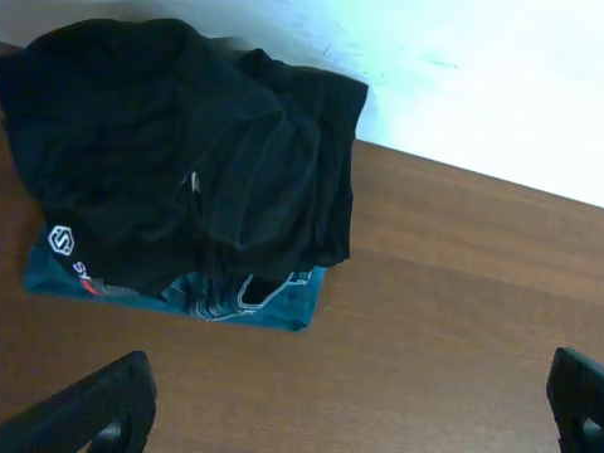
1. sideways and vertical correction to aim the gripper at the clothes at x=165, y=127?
5.2 inches left; 0.4 inches up.
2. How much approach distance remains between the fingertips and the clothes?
8.5 inches.
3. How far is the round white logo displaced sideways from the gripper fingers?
8.9 inches left.
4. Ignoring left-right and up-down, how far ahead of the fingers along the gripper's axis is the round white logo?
8.1 inches.
